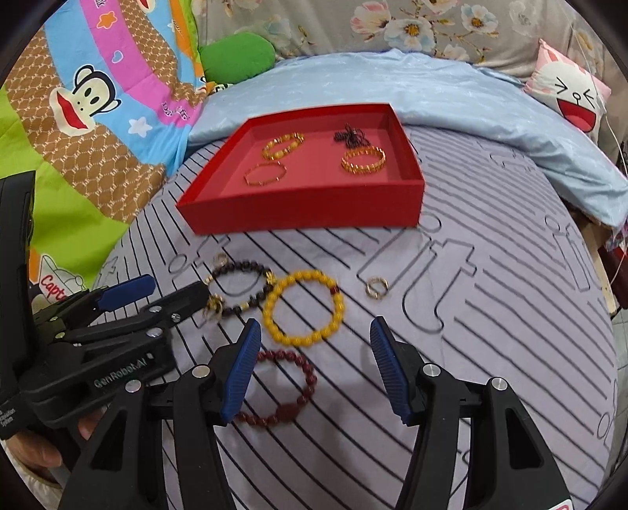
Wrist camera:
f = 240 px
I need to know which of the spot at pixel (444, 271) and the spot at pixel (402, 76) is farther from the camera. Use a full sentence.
For the spot at pixel (444, 271) versus the spot at pixel (402, 76), the deeper object is the spot at pixel (402, 76).
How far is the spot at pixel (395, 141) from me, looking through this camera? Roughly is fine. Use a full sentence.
From the viewpoint of this photo, the spot at pixel (395, 141) is 11 inches away.
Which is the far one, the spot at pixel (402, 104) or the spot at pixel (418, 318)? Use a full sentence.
Of the spot at pixel (402, 104) and the spot at pixel (418, 318), the camera is farther from the spot at pixel (402, 104).
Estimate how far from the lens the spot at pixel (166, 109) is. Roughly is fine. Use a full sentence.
The spot at pixel (166, 109) is at a depth of 18 inches.
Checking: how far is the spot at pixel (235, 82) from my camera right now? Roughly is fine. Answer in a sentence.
The distance from the camera to the spot at pixel (235, 82) comes out to 29 inches.
